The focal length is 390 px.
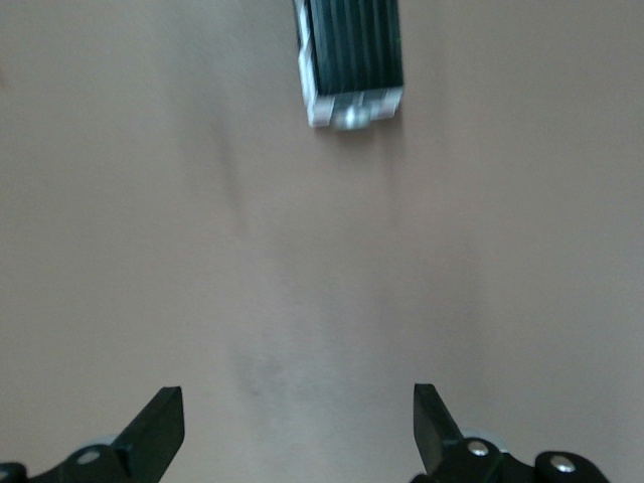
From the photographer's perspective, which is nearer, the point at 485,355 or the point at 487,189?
the point at 487,189

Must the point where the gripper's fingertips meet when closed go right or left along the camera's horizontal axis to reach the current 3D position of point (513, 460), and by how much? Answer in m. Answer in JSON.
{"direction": "right", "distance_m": 0.062}

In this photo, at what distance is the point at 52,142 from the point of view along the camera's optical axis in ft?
0.737

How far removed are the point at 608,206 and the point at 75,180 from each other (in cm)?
33.9

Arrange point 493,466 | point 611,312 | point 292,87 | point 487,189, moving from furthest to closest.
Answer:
point 611,312, point 487,189, point 292,87, point 493,466

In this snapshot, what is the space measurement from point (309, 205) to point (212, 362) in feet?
0.409

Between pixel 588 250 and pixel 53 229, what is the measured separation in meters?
0.346

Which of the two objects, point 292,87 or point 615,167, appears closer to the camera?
point 292,87

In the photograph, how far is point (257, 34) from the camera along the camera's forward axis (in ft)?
0.721

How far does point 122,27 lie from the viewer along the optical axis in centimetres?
21.4

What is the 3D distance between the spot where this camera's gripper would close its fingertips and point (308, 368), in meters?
0.107

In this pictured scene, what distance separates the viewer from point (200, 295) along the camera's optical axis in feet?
0.825

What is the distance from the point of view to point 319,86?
188mm

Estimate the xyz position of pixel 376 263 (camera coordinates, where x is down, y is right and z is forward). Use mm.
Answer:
(11, 34, 255)

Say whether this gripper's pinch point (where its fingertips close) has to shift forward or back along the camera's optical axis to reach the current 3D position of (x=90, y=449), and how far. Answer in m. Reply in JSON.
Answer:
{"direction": "back", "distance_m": 0.059}

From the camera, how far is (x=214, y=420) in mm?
273

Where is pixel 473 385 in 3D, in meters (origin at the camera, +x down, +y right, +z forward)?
(0.101, 0.107, 0.281)

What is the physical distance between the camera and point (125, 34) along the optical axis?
0.215m

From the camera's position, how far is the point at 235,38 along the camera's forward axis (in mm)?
219

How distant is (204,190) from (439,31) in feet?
0.550

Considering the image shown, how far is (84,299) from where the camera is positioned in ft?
0.810

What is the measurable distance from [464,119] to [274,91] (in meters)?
0.117

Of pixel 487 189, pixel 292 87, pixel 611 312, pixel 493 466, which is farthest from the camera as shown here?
pixel 611 312

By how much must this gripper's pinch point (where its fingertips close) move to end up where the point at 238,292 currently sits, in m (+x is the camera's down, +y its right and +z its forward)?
(-0.032, -0.045, 0.089)

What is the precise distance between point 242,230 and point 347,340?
0.102m

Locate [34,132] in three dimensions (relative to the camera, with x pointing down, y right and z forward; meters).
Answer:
(-0.065, -0.167, 0.223)
